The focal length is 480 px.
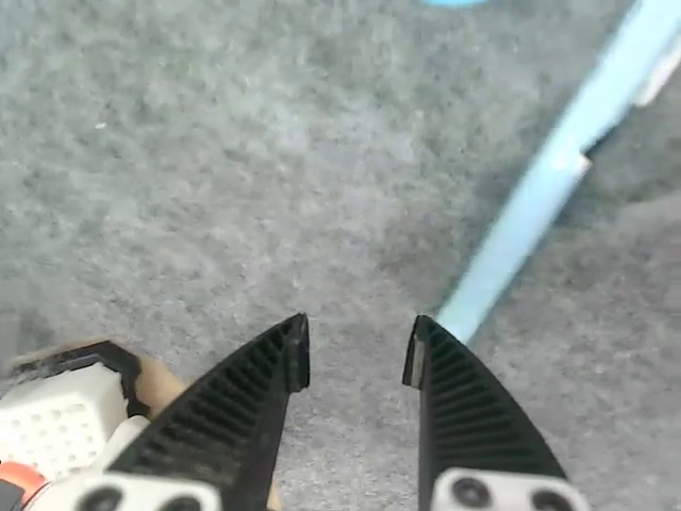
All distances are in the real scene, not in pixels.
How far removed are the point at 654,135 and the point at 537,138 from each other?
2.5cm

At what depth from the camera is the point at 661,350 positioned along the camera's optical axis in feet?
0.459

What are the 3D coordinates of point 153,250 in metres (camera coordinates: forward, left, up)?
(0.147, 0.060, 0.002)

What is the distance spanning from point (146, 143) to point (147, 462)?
8.4cm

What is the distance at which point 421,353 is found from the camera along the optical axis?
0.116m

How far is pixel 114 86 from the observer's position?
12.2cm

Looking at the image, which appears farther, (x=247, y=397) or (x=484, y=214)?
(x=484, y=214)

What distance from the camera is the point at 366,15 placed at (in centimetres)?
10.5

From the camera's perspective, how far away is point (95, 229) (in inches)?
5.75

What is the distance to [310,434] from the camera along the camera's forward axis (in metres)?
0.181

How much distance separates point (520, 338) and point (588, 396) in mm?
32

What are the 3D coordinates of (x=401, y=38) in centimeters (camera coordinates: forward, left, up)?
(10.7, -1.1, 4.8)

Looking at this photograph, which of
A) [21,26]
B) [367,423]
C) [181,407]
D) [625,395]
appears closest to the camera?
[181,407]

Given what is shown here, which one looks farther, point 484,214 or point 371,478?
point 371,478

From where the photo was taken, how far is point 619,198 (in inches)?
4.66

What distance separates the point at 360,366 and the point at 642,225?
0.301 feet

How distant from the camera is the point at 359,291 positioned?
0.144m
